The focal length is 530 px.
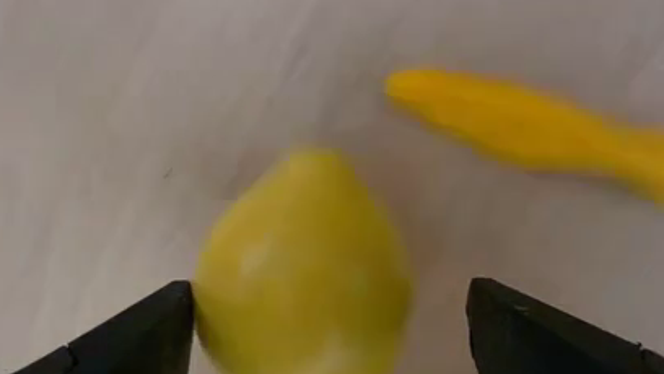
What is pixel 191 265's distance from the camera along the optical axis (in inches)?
4.92

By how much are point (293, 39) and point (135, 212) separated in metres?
0.055

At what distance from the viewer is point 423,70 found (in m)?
0.116

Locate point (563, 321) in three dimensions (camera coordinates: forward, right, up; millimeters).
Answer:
(88, 37, -22)

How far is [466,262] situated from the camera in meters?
0.124

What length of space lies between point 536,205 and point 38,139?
0.382 feet

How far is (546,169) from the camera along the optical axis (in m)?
0.117

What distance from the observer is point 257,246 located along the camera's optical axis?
0.098 metres

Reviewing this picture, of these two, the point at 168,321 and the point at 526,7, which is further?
the point at 526,7

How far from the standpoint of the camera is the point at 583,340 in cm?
8.1

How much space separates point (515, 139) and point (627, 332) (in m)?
0.055

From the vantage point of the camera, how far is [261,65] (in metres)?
0.117

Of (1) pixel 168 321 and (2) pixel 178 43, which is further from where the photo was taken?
(2) pixel 178 43

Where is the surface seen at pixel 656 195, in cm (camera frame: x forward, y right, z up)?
(11.3, 6.4, -0.2)

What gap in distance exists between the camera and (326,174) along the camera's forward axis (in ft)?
0.353

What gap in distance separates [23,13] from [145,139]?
0.040 meters

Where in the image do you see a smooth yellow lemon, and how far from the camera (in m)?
[305,291], 0.096 m
